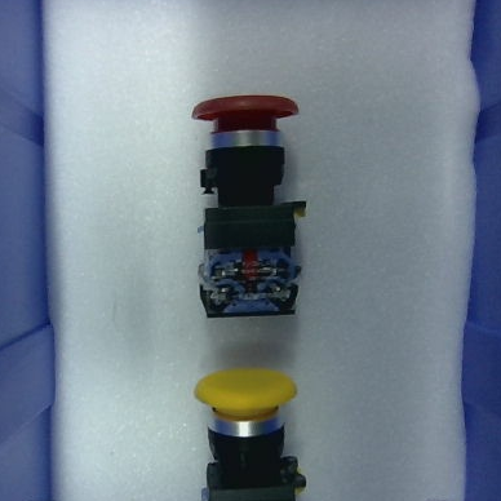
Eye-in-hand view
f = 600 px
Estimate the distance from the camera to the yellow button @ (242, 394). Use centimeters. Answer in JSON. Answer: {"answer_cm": 21.9}
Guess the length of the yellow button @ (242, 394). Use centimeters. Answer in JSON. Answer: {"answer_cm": 3.7}
